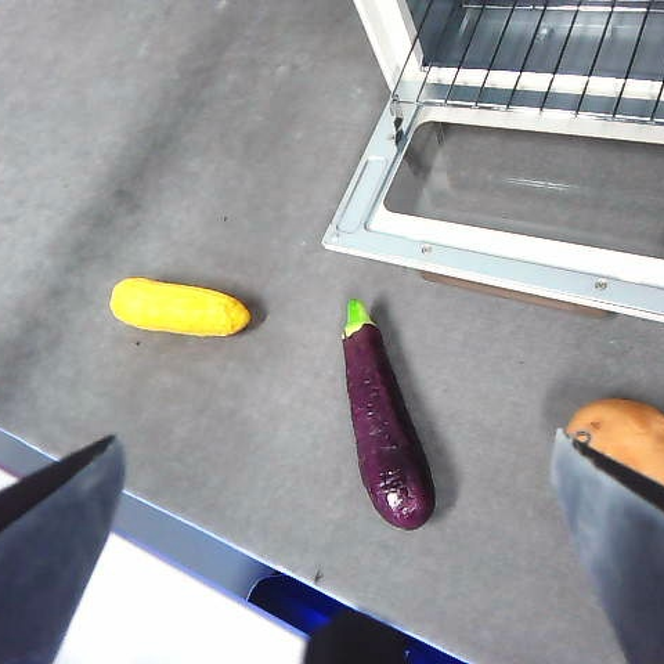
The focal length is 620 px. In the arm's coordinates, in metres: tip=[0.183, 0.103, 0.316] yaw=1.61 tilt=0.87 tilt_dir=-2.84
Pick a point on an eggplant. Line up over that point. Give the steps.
Eggplant: pixel (393, 464)
Where the gripper would land: (485, 578)
Offset right in the image ~ -0.048 m
Offset up in the image ~ 0.066 m
Image right, in the arm's axes = (cos(yaw), sin(yaw)) = (cos(1.61), sin(1.61)) = (-0.039, 0.999)
Image up, in the arm's axes = (-sin(yaw), cos(yaw)) = (-0.999, -0.039)
Move = offset right * image right + offset up * image up = -0.048 * (-0.039, 0.999) + 0.066 * (-0.999, -0.039) = (-0.064, -0.051) m
Goal = tip + move = (0.183, 0.103) + (-0.064, -0.051) = (0.119, 0.052) m
Length of the move = sqrt((-0.064)**2 + (-0.051)**2) = 0.082 m
Lined up to begin with (within 0.02 m)? 0.082 >= 0.02, so no
